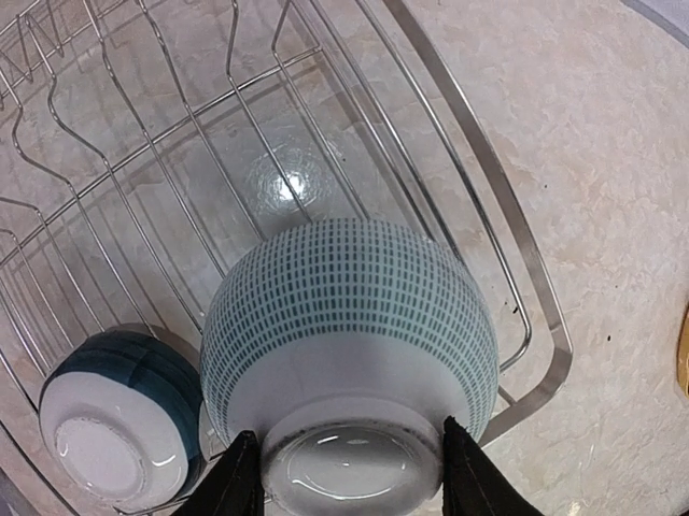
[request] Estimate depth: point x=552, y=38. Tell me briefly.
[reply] About 25.0 centimetres from the camera.
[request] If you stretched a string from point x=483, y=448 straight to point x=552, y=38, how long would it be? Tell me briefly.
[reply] It comes to 35.3 centimetres.
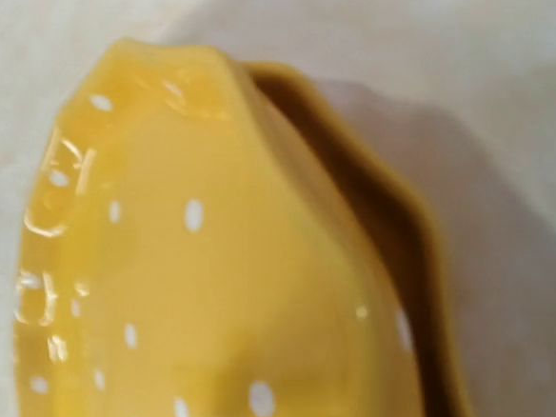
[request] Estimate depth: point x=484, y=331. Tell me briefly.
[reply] About 10.6 centimetres from the camera.
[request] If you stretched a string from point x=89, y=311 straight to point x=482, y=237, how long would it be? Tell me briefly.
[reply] It comes to 13.2 centimetres.
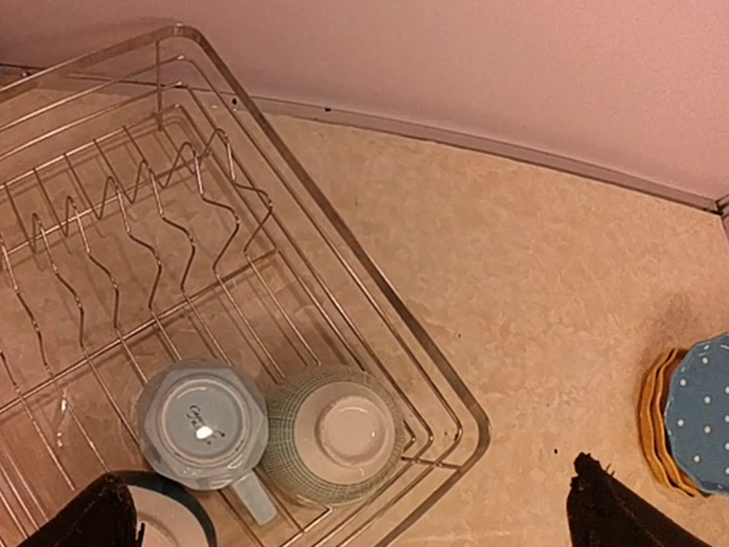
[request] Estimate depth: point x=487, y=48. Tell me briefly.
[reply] About 47.4 centimetres from the camera.
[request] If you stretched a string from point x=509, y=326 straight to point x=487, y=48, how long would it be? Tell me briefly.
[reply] It comes to 28.4 centimetres.
